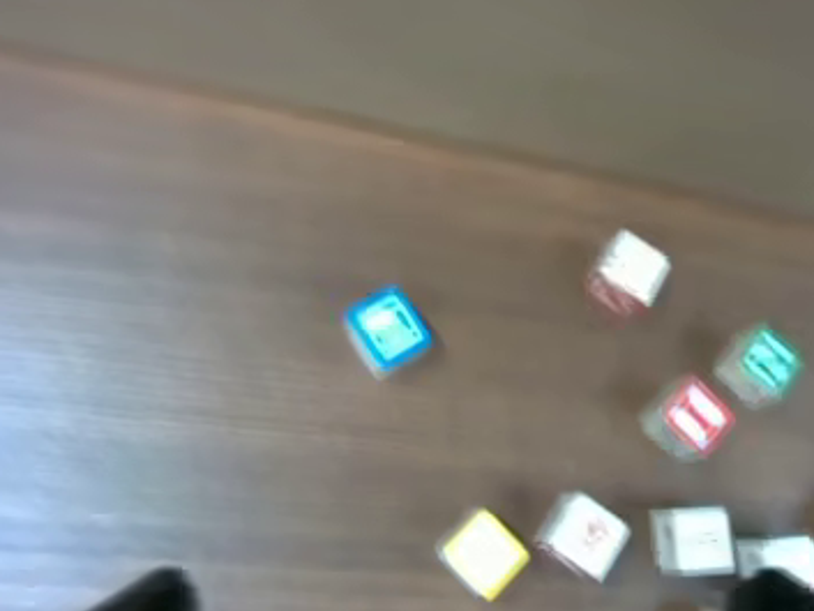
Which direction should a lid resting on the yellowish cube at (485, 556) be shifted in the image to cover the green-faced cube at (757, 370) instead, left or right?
right
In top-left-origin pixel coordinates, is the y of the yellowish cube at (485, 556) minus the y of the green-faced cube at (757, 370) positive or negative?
positive
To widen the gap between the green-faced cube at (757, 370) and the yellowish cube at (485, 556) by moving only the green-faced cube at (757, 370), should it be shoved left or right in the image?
right
